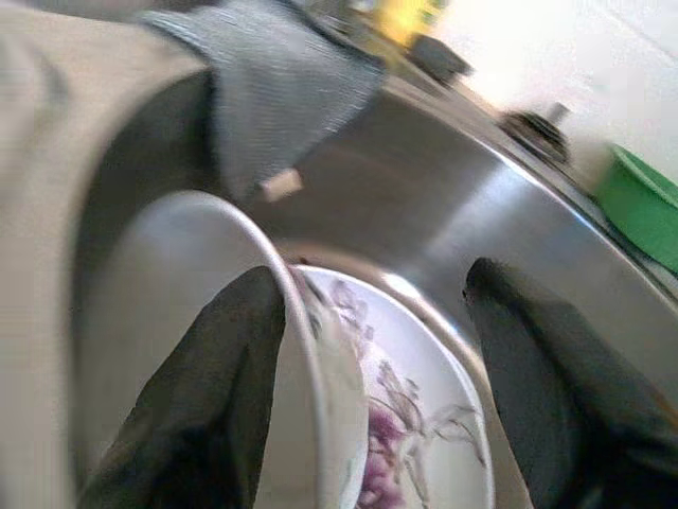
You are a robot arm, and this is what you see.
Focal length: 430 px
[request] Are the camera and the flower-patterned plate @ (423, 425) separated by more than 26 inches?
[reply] no
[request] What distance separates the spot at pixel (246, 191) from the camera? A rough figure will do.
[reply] 12 inches
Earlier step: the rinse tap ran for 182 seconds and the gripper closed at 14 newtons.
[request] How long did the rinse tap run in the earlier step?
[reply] 182 seconds
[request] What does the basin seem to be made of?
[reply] Shiny metal, likely stainless steel
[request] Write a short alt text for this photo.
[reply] Dark gripper fingers reach around dishes in a sink, with a green container off to the right.
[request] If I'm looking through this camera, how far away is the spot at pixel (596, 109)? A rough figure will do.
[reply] 16 inches
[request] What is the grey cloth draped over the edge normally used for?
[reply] It is normally used for wiping or drying things.
